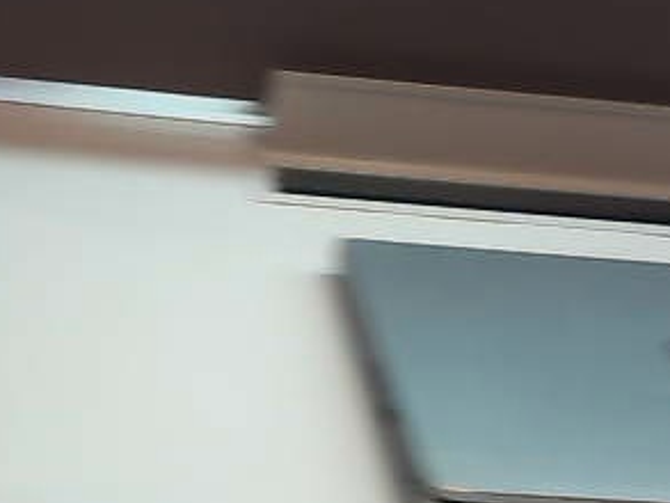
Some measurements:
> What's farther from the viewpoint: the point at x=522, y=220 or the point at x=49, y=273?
point at x=522, y=220
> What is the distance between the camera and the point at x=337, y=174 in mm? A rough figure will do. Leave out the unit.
722
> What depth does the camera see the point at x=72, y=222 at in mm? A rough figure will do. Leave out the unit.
574
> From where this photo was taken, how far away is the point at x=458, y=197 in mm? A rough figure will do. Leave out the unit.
716
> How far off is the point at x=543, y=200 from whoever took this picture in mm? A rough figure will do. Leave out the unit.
737
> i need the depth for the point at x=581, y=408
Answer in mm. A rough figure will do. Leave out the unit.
434
